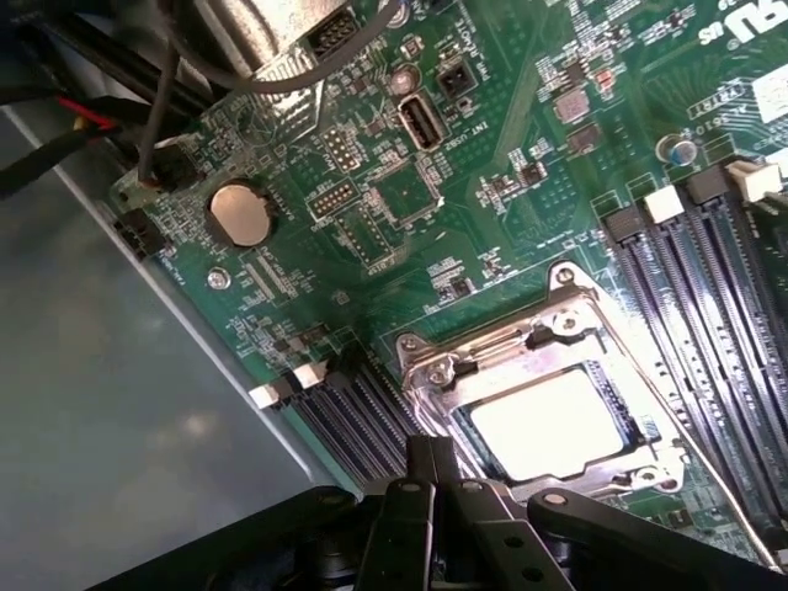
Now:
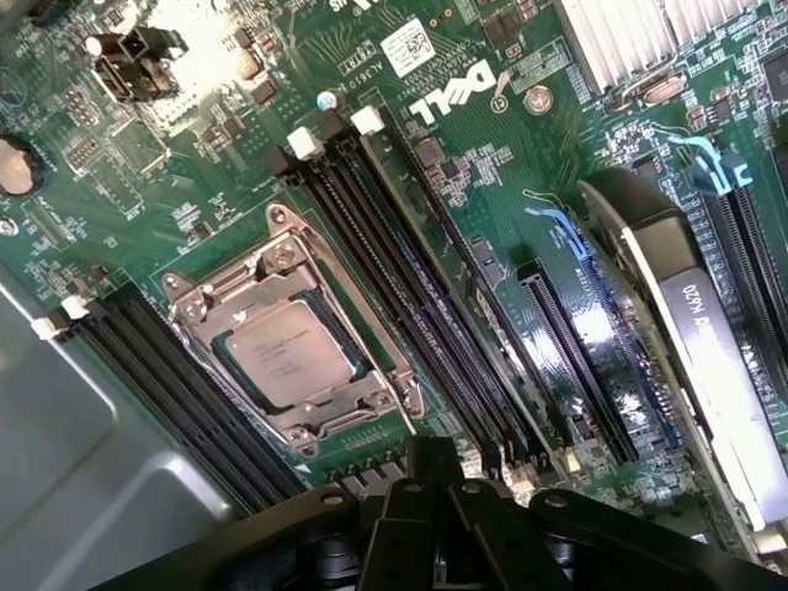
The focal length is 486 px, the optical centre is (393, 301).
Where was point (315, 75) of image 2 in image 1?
[655, 118]
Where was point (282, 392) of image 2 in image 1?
[525, 465]
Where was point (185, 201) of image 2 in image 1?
[448, 255]
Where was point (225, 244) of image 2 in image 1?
[487, 304]
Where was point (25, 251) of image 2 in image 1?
[232, 306]
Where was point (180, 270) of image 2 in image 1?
[421, 330]
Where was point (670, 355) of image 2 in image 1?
out of view
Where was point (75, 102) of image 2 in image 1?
[335, 143]
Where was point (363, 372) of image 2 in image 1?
[630, 447]
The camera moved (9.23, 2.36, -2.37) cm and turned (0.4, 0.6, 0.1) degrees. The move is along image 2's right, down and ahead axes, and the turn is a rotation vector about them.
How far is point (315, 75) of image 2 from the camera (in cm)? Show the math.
Match in image 1: (655, 118)
Lens distortion: small
Corrected for the turn = (655, 118) rotated by (-0.4, -0.6, -0.1) degrees = (647, 122)
Disparity in x = 647 − 315 = 332 px
Pixels from centre = 647 − 393 = 254 px
Depth = (focal length × move right − pixels from centre × move ahead) ÷ disparity = (486 × 9.23 − 254 × (-2.37)) ÷ 332 = (4485.78 − (-601.98)) ÷ 332 = 5087.76 ÷ 332 = 15.3 cm
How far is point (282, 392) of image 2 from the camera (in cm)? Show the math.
Match in image 1: (525, 465)
Lens distortion: small
Corrected for the turn = (525, 465) rotated by (-0.4, -0.6, -0.1) degrees = (520, 468)
Disparity in x = 520 − 282 = 238 px
Pixels from centre = 520 − 393 = 127 px
Depth = (focal length × move right − pixels from centre × move ahead) ÷ disparity = (486 × 9.23 − 127 × (-2.37)) ÷ 238 = (4485.78 − (-300.99)) ÷ 238 = 4786.77 ÷ 238 = 20.1 cm
